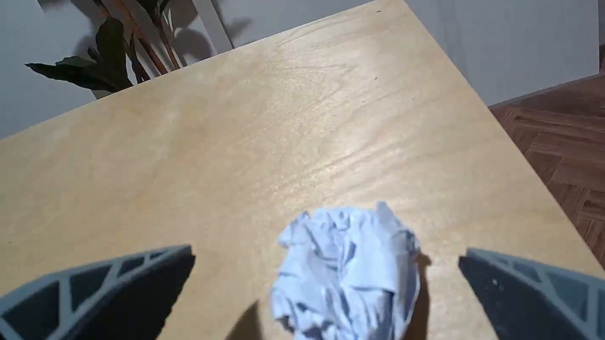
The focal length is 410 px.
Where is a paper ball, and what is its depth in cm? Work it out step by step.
Location: (346, 291)
Endpoints: (270, 304), (418, 294)
Size in the image = sqrt((418 - 270)**2 + (304 - 294)**2) = 148 px
Real size ~ 3.8 cm
Depth = focal length * real size / size in the image = 410 * 3.8 / 148 = 10.5 cm
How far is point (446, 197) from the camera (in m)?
0.150
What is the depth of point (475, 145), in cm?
16.9
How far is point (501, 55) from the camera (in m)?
1.408
